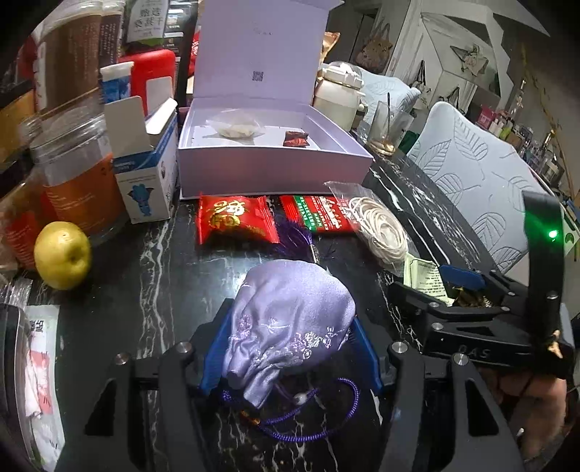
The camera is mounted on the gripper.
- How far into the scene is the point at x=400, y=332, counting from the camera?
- 6.3 in
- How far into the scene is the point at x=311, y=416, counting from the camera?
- 4.3 in
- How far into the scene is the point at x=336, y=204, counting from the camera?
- 9.4 in
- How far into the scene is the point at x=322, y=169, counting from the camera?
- 9.2 in
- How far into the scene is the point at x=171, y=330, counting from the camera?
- 5.0 in
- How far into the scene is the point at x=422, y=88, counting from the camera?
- 56.2 in
